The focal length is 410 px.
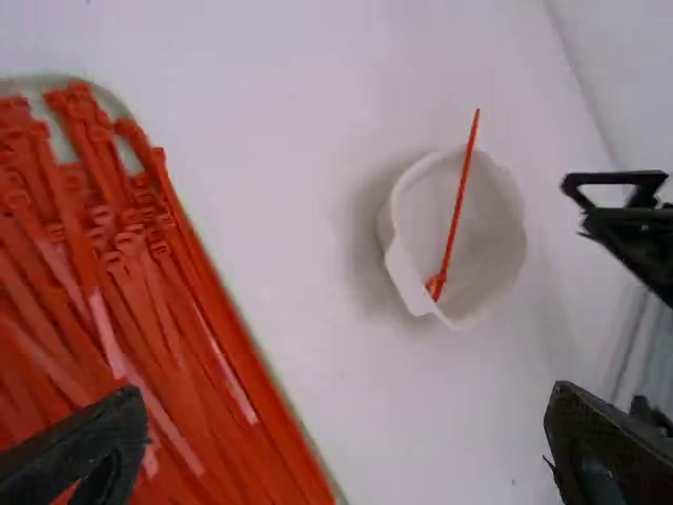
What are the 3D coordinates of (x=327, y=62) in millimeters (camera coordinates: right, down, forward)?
(-16, -173, 364)

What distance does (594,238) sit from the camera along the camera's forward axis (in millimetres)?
282

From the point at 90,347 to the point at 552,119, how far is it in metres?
0.723

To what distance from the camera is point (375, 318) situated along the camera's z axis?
1.091ft

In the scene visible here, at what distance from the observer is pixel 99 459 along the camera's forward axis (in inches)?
3.02

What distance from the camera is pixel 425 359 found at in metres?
0.358

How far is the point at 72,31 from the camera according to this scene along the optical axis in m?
0.235

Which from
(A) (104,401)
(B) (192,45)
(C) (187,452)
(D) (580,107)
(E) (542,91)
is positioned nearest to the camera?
(A) (104,401)

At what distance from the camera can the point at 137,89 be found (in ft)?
0.825

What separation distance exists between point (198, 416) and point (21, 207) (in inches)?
5.17

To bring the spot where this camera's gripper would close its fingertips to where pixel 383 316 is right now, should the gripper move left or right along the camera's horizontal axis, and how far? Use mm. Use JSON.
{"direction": "right", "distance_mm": 30}

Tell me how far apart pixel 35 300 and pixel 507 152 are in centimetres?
53.0

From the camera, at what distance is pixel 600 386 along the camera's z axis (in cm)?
56.7

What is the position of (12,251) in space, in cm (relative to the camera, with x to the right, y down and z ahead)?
(-14.8, -0.2, 18.0)

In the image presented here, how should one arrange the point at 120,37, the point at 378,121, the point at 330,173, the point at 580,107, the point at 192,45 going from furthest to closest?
the point at 580,107
the point at 378,121
the point at 330,173
the point at 192,45
the point at 120,37

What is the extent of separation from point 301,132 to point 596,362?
52.5cm

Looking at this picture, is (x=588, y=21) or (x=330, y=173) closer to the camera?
(x=330, y=173)

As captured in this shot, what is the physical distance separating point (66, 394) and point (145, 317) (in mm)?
47

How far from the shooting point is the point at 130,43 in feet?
0.838

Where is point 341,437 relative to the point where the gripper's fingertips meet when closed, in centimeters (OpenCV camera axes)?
(-0.4, 9.2, 19.2)

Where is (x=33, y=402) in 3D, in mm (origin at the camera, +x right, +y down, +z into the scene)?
(-134, 63, 175)

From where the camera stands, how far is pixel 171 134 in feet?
0.849

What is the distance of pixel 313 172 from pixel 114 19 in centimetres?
16.1

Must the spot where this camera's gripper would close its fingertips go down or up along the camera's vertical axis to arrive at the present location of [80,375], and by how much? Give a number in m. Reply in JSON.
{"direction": "down", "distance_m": 0.020}

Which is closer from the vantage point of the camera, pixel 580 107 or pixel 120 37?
pixel 120 37

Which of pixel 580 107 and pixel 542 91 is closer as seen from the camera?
pixel 542 91

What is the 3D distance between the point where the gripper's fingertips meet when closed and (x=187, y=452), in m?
0.157
